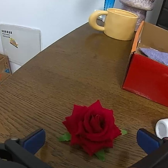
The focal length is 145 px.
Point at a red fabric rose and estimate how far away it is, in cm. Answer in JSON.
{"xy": [92, 126], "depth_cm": 14.3}
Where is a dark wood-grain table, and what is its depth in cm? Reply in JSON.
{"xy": [58, 73], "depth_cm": 24.6}
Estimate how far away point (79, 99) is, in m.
0.21
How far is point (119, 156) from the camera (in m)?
0.16
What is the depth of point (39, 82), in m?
0.22
